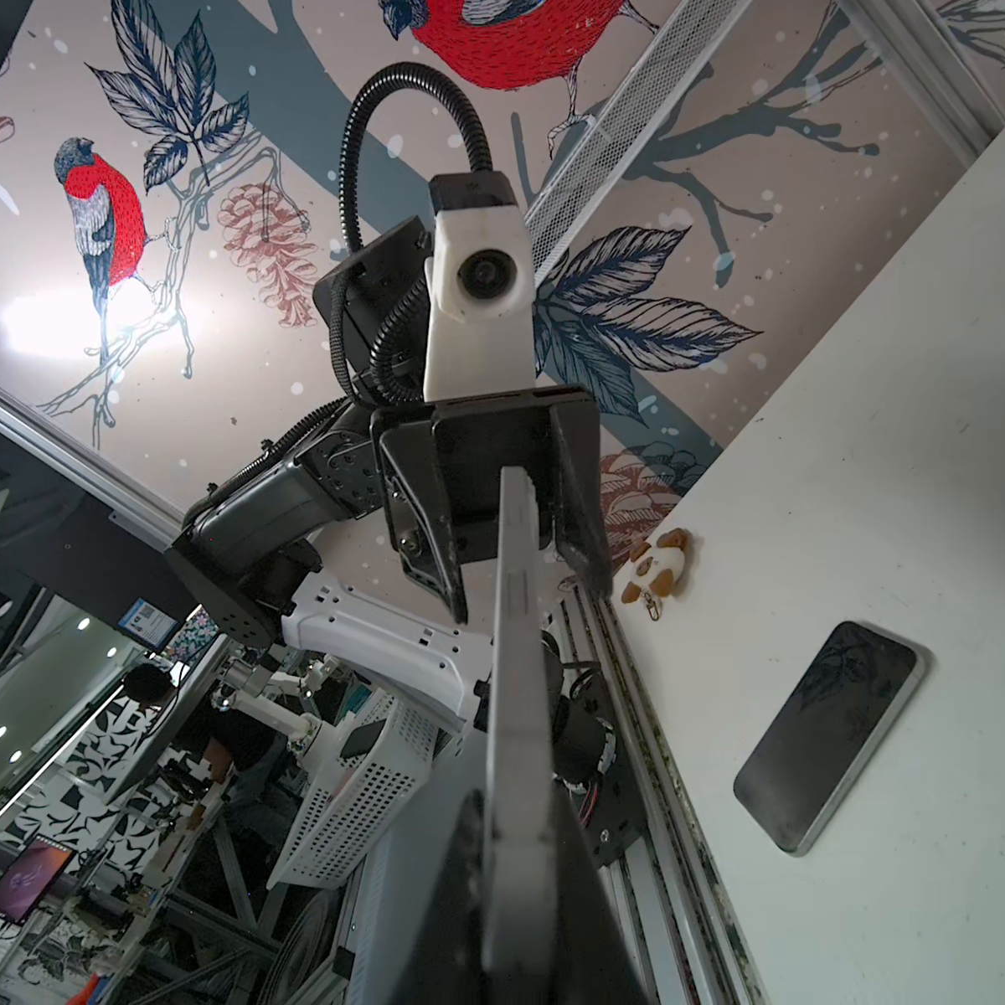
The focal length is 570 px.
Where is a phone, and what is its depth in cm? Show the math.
Pixel: (833, 720)
Edges: (762, 828), (889, 637)
Size in the image = √((889 - 762)² + (828 - 637)²) = 229 px
True size ≈ 14.5 cm
Depth = focal length · true size / size in the image = 570 · 14.5 / 229 = 36.1 cm
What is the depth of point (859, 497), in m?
0.486
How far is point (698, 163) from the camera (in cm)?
70.3
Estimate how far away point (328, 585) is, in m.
0.527
